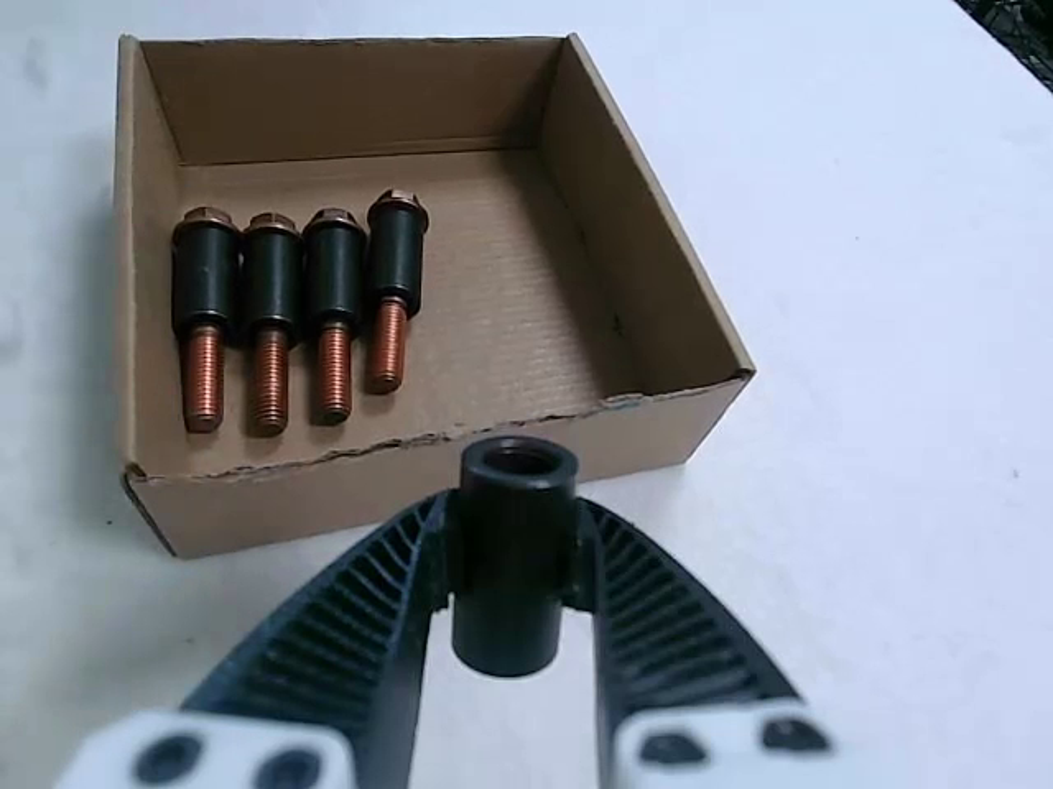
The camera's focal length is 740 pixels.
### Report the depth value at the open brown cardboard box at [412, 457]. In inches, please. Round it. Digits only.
7

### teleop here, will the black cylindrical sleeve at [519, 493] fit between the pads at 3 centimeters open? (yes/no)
yes

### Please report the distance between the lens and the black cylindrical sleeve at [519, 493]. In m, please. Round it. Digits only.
0.12

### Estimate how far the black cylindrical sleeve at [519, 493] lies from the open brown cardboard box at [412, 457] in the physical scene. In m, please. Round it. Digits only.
0.06

